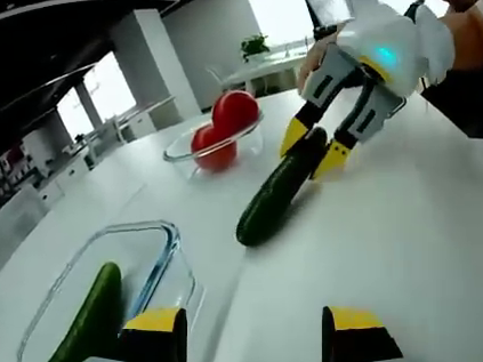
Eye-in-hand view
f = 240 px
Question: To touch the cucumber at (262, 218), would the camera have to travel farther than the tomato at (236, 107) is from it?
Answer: no

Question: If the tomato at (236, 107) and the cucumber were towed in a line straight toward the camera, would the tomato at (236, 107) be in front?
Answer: no

